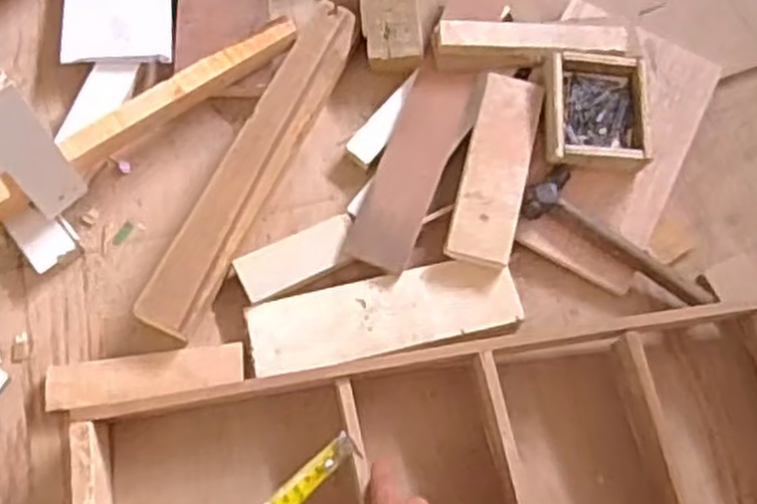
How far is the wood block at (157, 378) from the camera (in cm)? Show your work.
Endpoints: (44, 392), (244, 363)
Real size ≈ 17.8 cm
Size in pixels = √((244 − 44)² + (392 − 363)²) = 202 px
Focal length ≈ 810 px
Distance from the camera = focal length × real size ÷ size in pixels = 810 × 17.8 ÷ 202 = 71.4 cm
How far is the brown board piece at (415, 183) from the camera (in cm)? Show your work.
Endpoints: (458, 72), (374, 268)
Real size ≈ 20.8 cm
Size in pixels = √((458 − 374)² + (268 − 72)²) = 213 px
Distance from the camera = focal length × real size ÷ size in pixels = 810 × 20.8 ÷ 213 = 79.1 cm
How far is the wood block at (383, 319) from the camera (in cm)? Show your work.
Endpoints: (248, 345), (515, 285)
Real size ≈ 25.1 cm
Size in pixels = √((515 − 248)² + (345 − 285)²) = 274 px
Distance from the camera = focal length × real size ÷ size in pixels = 810 × 25.1 ÷ 274 = 74.2 cm
